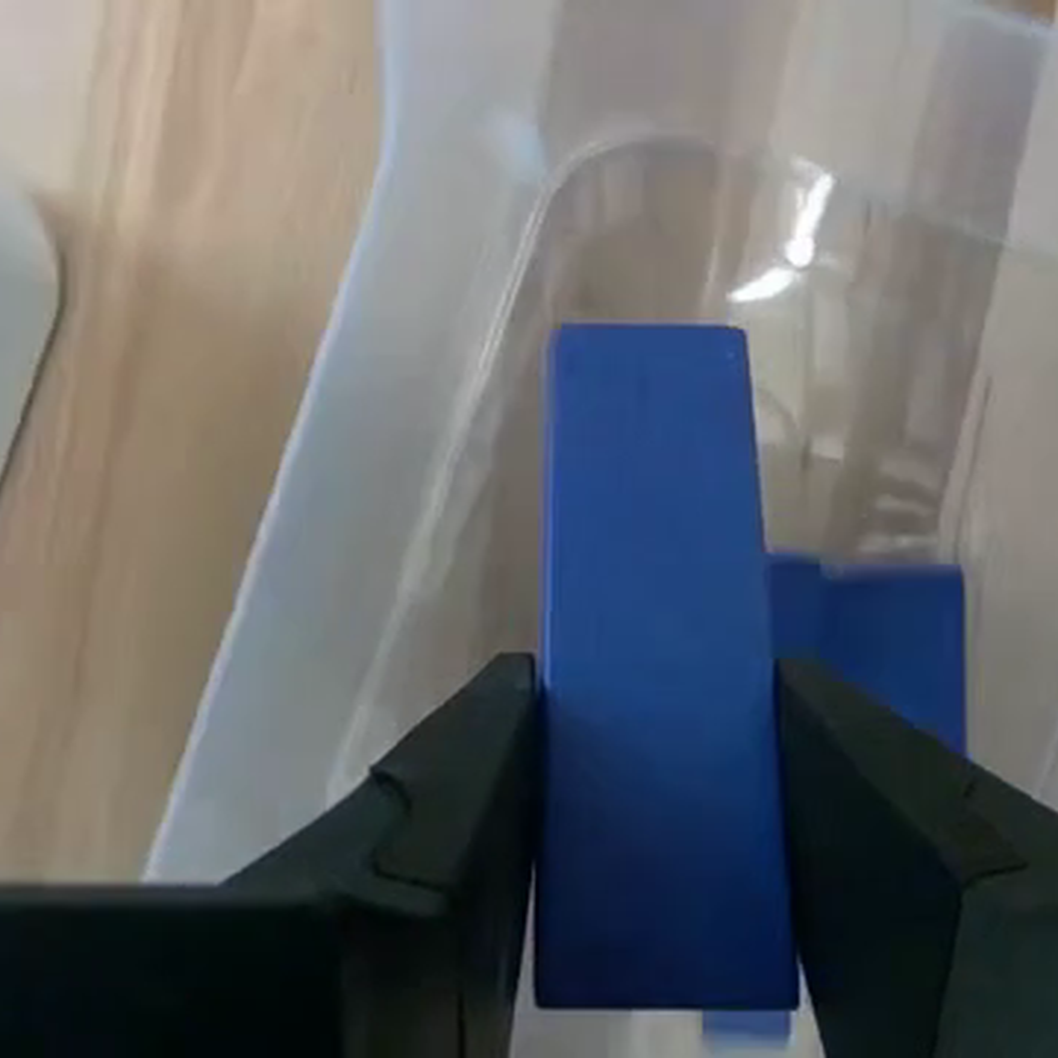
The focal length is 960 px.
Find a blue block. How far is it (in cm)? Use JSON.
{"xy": [662, 886], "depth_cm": 9.1}
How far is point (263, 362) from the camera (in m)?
0.18
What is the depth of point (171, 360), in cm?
18.4
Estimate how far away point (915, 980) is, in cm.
7.0
